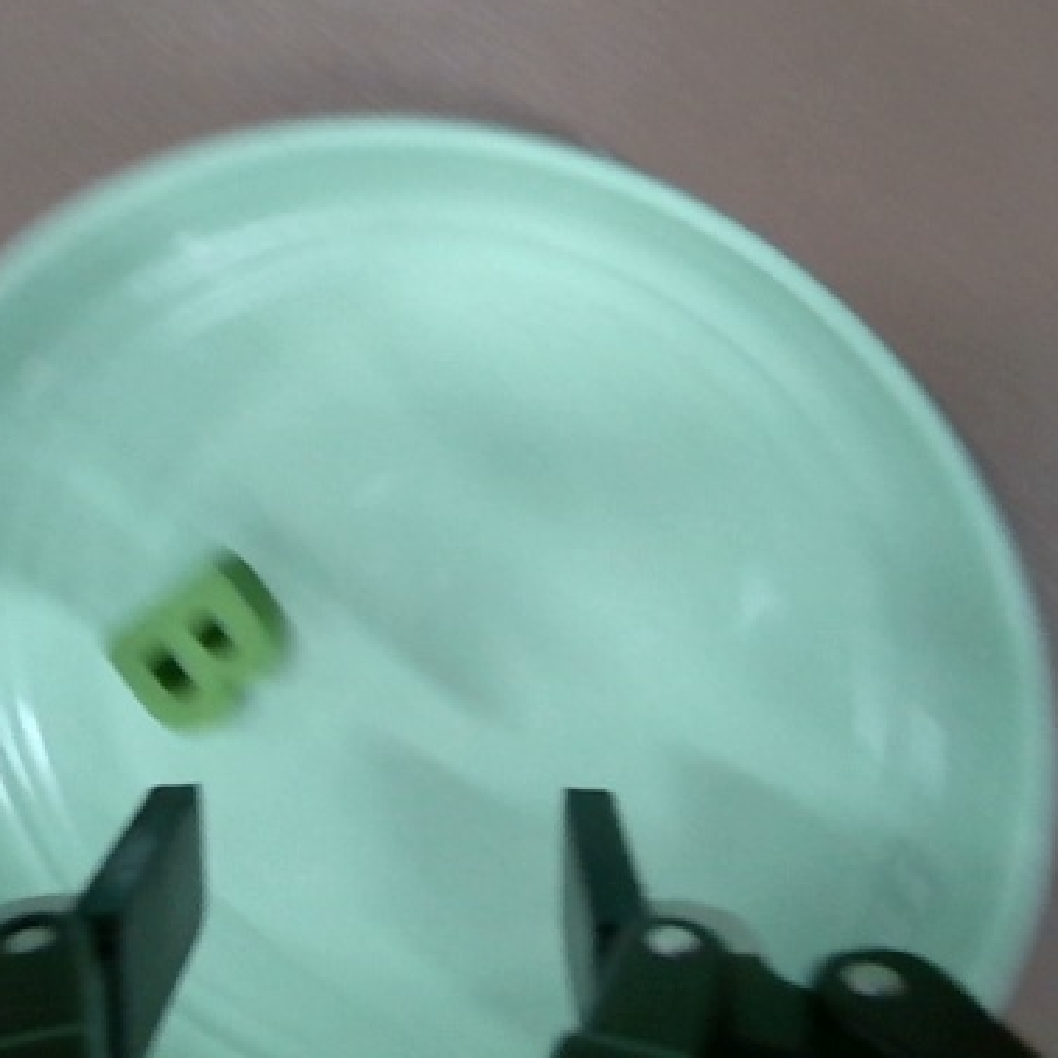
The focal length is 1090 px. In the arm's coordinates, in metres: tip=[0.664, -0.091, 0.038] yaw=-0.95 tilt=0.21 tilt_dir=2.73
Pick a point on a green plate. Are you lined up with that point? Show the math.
Green plate: pixel (661, 516)
Spot straight below the gripper: (426, 769)
Offset right in the image ≈ 0.042 m
Offset up in the image ≈ 0.050 m
Image right, in the arm's axes = (cos(yaw), sin(yaw)) = (cos(-0.95), sin(-0.95)) = (0.582, -0.813)
Image up, in the arm's axes = (-sin(yaw), cos(yaw)) = (0.813, 0.582)
Move = offset right · image right + offset up · image up = 0.042 · (0.582, -0.813) + 0.050 · (0.813, 0.582) = (0.065, -0.005) m
Goal = tip + move = (0.664, -0.091) + (0.065, -0.005) = (0.729, -0.096) m
Distance to move = √(0.065² + (-0.005)²) = 0.065 m
Lined up (within 0.02 m)? 0.065 ≥ 0.02, so no
